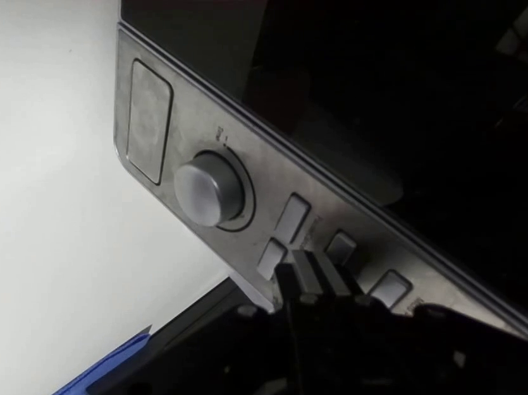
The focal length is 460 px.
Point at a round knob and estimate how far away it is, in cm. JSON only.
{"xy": [207, 189], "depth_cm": 19.5}
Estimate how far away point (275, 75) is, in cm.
15.8
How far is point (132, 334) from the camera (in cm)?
52.3
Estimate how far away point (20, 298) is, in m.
0.314
